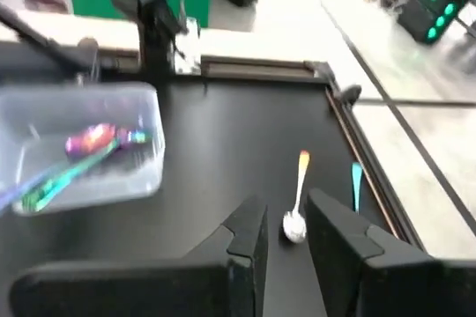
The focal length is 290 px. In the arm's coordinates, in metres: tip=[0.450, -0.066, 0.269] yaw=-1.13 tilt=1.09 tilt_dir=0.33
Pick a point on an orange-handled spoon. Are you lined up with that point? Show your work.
Orange-handled spoon: at (297, 198)
Where the gripper would land if it went straight down: below the image
Gap right in the image ≈ 0.108 m
Gap up in the image ≈ 0.188 m
Image right, in the arm's axes = (cos(yaw), sin(yaw)) = (cos(-1.13), sin(-1.13)) = (0.427, -0.904)
Image up, in the arm's axes = (-sin(yaw), cos(yaw)) = (0.904, 0.427)
Move = gap right × image right + gap up × image up = 0.108 × (0.427, -0.904) + 0.188 × (0.904, 0.427) = (0.216, -0.017) m
Target = tip + move = (0.450, -0.066) + (0.216, -0.017) = (0.666, -0.083) m
Distance to move = √(0.216² + (-0.017)²) = 0.217 m
Lined up (within 0.02 m)? 0.217 ≥ 0.02, so no
